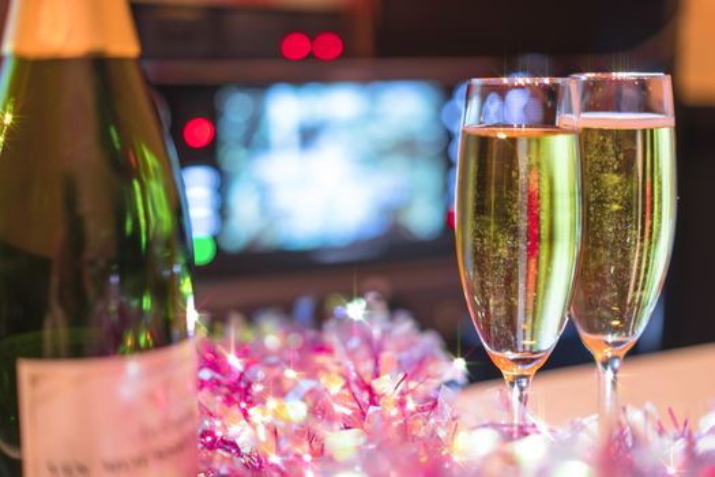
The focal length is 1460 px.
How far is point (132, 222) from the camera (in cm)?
59.3
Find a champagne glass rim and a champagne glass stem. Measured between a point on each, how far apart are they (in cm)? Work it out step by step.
Champagne glass rim: at (520, 81), depth: about 63.8 cm
Champagne glass stem: at (608, 391), depth: about 67.6 cm
Difference in the image plane: about 14.7 cm
Depth difference = 67.6 - 63.8 = 3.8 cm
Straight-line distance = sqrt(difference in the image plane^2 + depth difference^2) = sqrt(14.7^2 + 3.8^2) = 15.2 cm
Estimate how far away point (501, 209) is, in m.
0.63
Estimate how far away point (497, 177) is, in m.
0.64
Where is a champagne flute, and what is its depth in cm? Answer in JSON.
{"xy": [623, 214], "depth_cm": 66.6}
